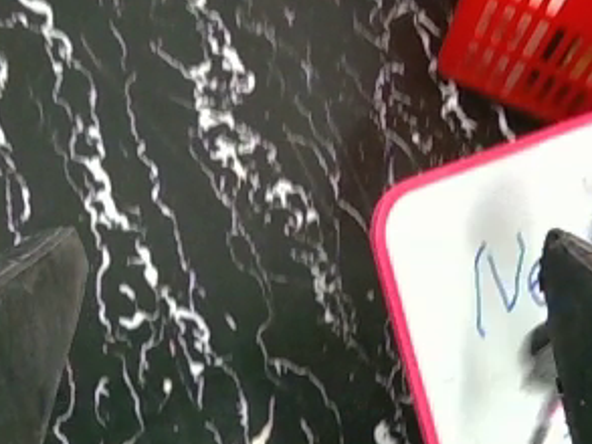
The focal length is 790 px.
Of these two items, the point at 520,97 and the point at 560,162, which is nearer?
the point at 560,162

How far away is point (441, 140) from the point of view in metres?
0.658

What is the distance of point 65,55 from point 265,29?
173mm

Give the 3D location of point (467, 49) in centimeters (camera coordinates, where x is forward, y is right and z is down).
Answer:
(66.7, 14.9, -14.9)

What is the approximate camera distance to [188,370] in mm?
495

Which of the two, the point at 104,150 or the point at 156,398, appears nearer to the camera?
the point at 156,398

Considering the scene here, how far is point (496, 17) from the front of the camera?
0.625m

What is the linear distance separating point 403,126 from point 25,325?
0.558m

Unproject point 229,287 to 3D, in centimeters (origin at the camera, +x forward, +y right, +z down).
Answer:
(53.4, -4.4, 4.3)

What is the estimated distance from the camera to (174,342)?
50.3 centimetres

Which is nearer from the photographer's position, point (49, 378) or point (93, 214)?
point (49, 378)

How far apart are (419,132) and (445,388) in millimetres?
308

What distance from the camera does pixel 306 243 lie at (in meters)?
0.568

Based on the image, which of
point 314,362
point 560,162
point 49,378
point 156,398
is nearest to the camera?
point 49,378

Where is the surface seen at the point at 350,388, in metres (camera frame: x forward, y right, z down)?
(0.515, 0.035, 0.105)

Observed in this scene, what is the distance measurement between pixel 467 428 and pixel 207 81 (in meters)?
0.352

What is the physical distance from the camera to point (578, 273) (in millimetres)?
127

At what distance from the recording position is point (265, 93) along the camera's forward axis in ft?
2.090

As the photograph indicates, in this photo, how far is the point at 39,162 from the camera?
1.802 feet

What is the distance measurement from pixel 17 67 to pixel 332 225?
265mm

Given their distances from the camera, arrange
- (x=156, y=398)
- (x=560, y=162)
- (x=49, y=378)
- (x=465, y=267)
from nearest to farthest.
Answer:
(x=49, y=378), (x=465, y=267), (x=560, y=162), (x=156, y=398)

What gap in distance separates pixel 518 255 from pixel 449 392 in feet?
0.263

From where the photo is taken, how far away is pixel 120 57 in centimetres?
62.1
